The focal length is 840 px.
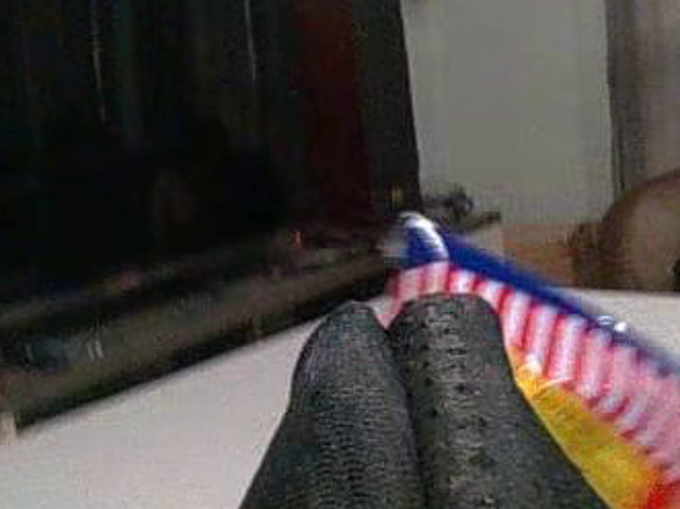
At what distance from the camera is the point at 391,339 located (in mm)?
84

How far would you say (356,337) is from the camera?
79mm

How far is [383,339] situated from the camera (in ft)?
0.27

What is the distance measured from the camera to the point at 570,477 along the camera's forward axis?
6.5 centimetres

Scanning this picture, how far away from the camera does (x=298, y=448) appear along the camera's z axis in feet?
0.22

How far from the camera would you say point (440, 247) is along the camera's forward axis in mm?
127

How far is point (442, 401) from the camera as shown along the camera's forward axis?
0.232 feet

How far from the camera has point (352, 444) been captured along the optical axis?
0.07 meters
